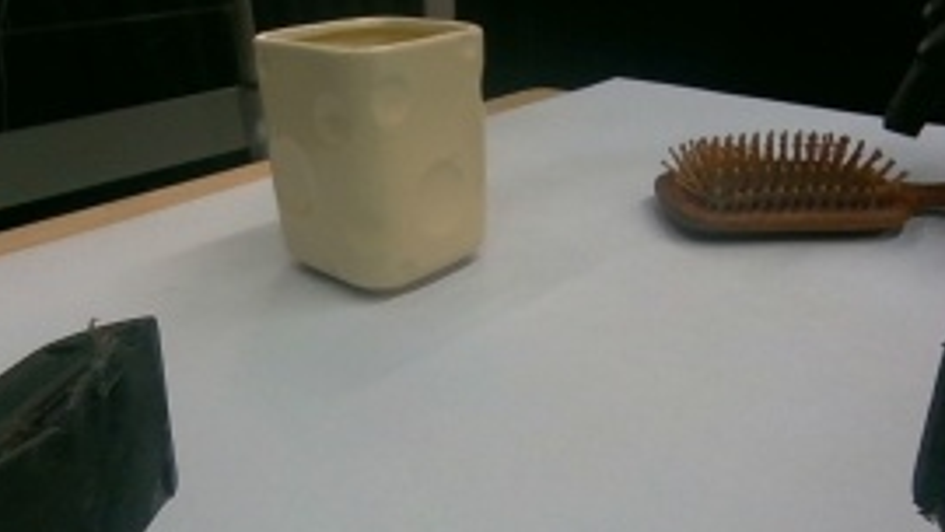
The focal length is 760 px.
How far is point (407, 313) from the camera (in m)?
0.338
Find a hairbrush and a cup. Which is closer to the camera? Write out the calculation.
Hairbrush: at (782, 190), depth ~ 39.7 cm
Cup: at (376, 148), depth ~ 31.3 cm
Comparison: 31.3 < 39.7
Answer: cup
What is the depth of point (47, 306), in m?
0.354
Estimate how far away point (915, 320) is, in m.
0.323
